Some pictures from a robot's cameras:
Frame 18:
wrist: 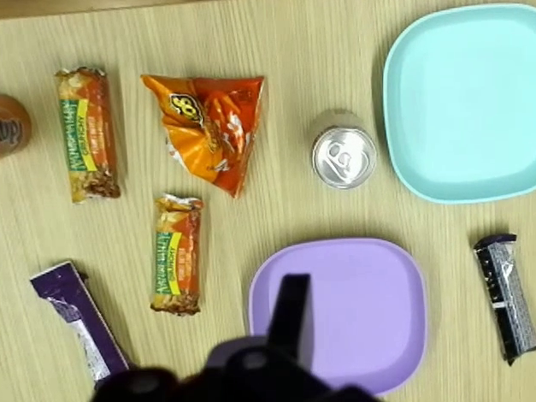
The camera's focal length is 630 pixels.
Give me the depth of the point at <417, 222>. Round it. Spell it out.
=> twenty-five inches
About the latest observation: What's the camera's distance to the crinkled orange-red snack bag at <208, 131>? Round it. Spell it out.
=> twenty-two inches
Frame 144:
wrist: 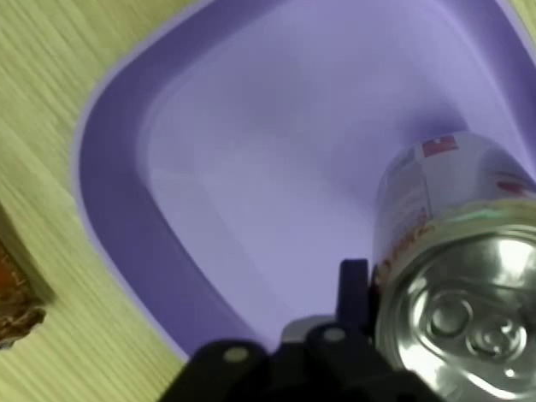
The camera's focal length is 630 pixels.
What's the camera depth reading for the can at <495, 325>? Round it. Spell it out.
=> five inches
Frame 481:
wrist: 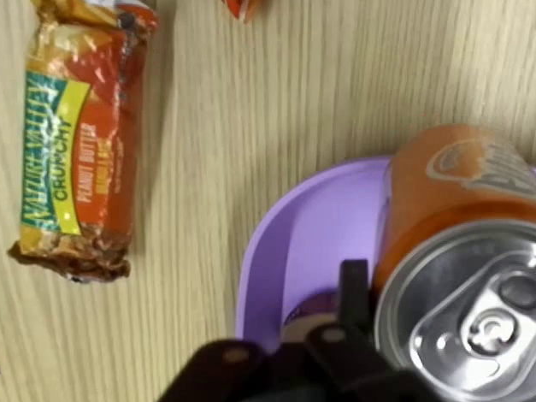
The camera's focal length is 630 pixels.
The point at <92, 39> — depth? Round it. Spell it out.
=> ten inches
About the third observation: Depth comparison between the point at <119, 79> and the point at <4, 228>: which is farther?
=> the point at <4, 228>
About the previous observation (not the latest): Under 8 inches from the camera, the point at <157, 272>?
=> no
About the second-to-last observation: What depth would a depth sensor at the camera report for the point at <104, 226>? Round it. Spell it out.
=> ten inches
